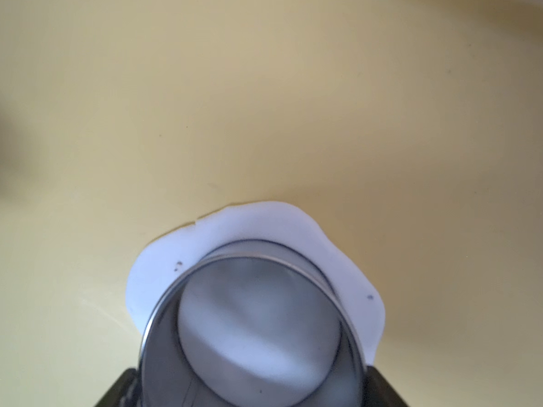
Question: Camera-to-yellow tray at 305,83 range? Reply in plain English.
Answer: I'd say 12 cm.

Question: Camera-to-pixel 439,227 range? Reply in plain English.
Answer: I'd say 12 cm.

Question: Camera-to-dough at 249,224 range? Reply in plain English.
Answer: I'd say 12 cm.

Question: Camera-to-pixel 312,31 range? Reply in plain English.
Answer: I'd say 11 cm.

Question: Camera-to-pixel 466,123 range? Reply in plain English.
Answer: I'd say 12 cm.

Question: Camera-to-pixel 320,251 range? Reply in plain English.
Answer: I'd say 12 cm.

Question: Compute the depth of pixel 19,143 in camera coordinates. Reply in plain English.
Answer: Roughly 12 cm from the viewpoint.

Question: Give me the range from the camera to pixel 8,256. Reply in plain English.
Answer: The camera is 12 cm from pixel 8,256.

